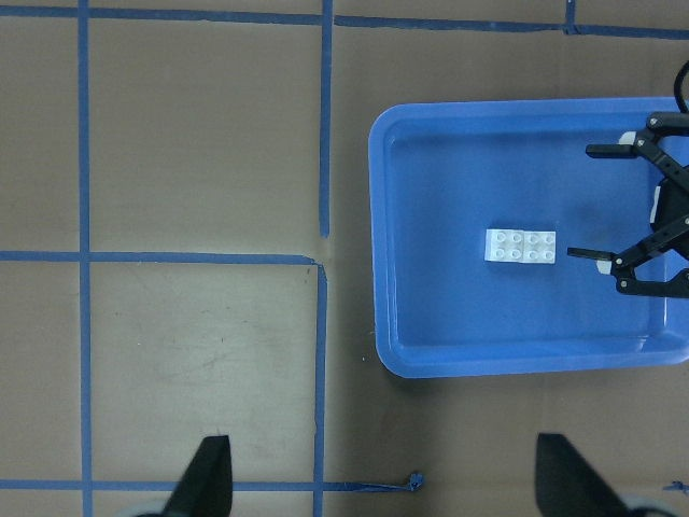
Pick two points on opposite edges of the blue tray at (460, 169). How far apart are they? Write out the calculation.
True size ~ 26.6 cm
Opposite edges: (523, 101), (534, 372)
Size in the image = sqrt((534 - 523)**2 + (372 - 101)**2) = 271 px
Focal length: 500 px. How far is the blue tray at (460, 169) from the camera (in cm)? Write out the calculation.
Distance = focal length * true size / size in the image = 500 * 26.6 / 271 = 49.1 cm
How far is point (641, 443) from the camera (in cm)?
53.7
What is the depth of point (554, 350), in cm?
51.5
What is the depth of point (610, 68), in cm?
51.1
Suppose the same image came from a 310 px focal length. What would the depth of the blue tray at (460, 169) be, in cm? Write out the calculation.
Distance = focal length * true size / size in the image = 310 * 26.6 / 271 = 30.4 cm
